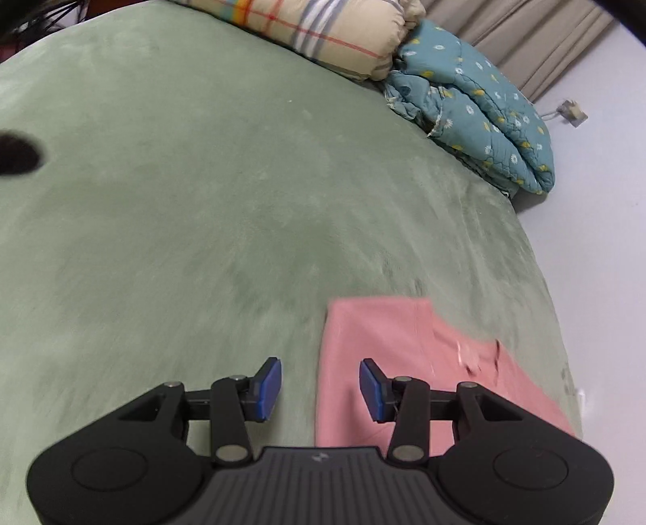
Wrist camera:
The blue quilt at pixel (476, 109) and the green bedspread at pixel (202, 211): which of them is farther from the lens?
The blue quilt.
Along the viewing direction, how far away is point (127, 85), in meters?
0.242 m.
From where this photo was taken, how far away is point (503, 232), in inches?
That's 26.1 in.
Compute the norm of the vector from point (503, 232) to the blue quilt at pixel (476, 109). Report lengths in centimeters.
That's roughly 38.1 cm.
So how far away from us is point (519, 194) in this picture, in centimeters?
It's roughly 97.5 cm from the lens.
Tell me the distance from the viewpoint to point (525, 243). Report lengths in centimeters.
About 76.9 cm.
